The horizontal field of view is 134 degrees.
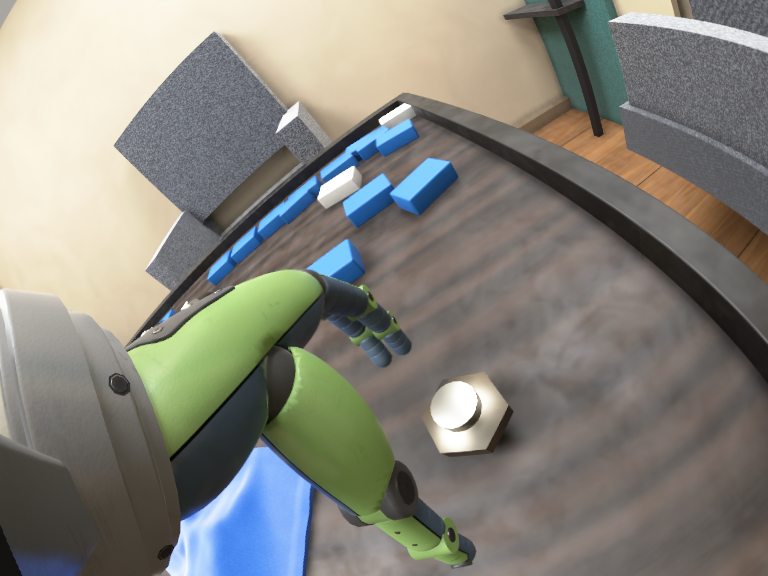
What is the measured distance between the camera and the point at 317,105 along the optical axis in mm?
1347

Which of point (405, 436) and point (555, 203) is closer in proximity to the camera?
point (405, 436)

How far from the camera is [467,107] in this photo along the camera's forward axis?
1.50 m

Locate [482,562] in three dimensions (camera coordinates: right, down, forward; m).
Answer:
(0.060, 0.168, 0.145)

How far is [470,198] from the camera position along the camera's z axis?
364mm

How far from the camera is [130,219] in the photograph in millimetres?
1398

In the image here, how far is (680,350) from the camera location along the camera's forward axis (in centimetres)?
14.9

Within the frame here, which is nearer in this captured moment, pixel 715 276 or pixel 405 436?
pixel 715 276

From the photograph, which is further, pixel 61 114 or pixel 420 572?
pixel 61 114

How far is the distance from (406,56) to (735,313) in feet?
5.29

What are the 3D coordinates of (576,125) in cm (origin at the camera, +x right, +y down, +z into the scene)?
(105.3, -88.9, 142.8)

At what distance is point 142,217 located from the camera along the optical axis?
1417 mm

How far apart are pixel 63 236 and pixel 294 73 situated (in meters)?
1.67

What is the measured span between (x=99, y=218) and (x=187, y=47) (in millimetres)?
1044

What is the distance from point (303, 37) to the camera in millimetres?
1128

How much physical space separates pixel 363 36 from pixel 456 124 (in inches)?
46.29

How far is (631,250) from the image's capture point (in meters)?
0.21

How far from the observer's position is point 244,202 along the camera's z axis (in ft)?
5.08

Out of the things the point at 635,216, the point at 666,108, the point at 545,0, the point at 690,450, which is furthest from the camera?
the point at 545,0

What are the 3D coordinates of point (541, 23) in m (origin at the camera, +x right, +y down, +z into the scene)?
(0.829, -1.392, 1.188)

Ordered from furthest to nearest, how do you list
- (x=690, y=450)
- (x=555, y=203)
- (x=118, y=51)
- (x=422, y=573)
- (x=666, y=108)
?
(x=118, y=51) > (x=666, y=108) > (x=555, y=203) > (x=422, y=573) > (x=690, y=450)

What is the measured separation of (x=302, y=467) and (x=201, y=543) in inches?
11.86

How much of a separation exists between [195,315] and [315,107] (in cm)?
156.0
